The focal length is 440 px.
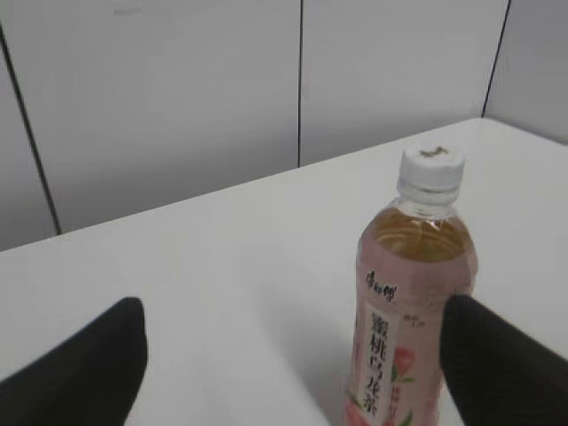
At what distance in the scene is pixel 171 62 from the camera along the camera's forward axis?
0.579 m

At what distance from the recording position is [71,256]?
19.17 inches

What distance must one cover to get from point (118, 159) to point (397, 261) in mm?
487

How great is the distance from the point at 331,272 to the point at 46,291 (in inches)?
11.29

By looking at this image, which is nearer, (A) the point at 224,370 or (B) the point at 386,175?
(A) the point at 224,370

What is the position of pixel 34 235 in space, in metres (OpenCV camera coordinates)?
(-0.338, 0.051, 0.596)

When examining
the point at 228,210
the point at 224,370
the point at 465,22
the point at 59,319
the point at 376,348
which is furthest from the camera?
the point at 465,22

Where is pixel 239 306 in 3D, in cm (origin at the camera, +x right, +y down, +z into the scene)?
(-4.3, 10.4, 41.7)

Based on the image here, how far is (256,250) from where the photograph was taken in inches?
19.49

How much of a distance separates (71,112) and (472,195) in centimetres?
53.5

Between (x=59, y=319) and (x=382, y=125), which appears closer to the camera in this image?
(x=59, y=319)

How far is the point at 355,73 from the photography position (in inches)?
28.50

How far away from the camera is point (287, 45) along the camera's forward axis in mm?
645

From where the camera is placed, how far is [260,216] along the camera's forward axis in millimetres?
558

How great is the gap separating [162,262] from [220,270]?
2.60 inches

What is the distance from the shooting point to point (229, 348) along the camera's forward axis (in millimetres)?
372

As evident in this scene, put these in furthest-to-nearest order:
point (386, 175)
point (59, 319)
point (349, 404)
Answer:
point (386, 175) → point (59, 319) → point (349, 404)

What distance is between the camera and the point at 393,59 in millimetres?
747

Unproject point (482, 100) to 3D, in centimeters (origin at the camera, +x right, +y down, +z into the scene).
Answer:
(40.7, -20.0, 90.2)

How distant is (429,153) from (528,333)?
0.266 metres

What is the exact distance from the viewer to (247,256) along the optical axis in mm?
487

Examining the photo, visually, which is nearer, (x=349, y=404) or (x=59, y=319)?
(x=349, y=404)

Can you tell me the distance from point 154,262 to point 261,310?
0.140 metres
